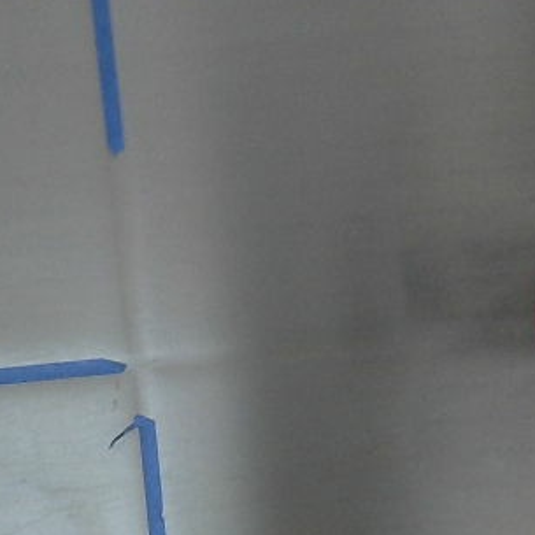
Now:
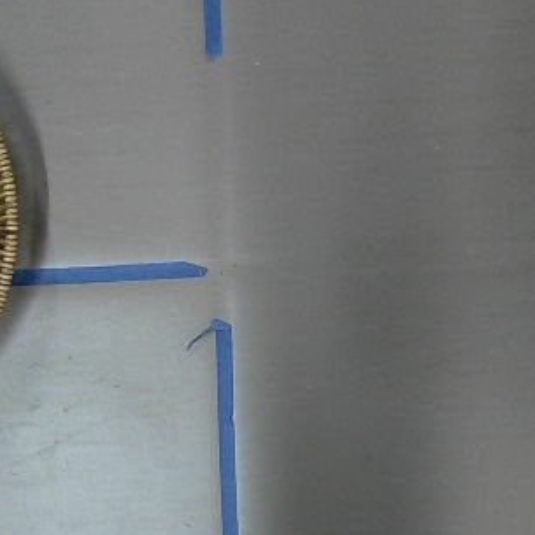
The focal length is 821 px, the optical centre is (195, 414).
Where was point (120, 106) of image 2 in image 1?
[24, 204]
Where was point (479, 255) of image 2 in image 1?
[405, 338]
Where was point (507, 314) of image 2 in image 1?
[439, 398]
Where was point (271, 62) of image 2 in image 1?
[176, 152]
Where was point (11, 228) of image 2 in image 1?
out of view
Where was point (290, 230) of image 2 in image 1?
[208, 322]
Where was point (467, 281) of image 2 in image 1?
[394, 366]
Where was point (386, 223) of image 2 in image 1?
[307, 311]
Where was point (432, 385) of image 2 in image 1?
[365, 473]
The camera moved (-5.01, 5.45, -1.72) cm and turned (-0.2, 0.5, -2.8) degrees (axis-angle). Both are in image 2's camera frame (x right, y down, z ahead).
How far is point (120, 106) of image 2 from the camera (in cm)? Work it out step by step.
In image 1: (24, 204)
Lens distortion: small
Corrected for the turn = (24, 204) rotated by (0.2, -0.5, 2.8) degrees = (27, 192)
Disparity in x = 27 − 120 = -93 px
Pixels from centre = 27 − 195 = -168 px
Depth = (focal length × move right − pixels from centre × move ahead) / disparity = (821 × (-5.01) − (-168) × (-1.72)) / (-93) = (-4113.21 − 288.96) / (-93) = -4402.17 / (-93) = 47.3 cm
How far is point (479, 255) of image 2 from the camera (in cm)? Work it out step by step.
In image 1: (405, 338)
Lens distortion: small
Corrected for the turn = (405, 338) rotated by (0.2, -0.5, 2.8) degrees = (401, 345)
Disparity in y = 345 − 255 = 90 px
Pixels from centre = 345 − 414 = -69 px
Depth = (focal length × move down − pixels from centre × move ahead) / disparity = (821 × 5.45 − (-69) × (-1.72)) / 90 = (4474.45 − 118.68) / 90 = 4355.77 / 90 = 48.4 cm
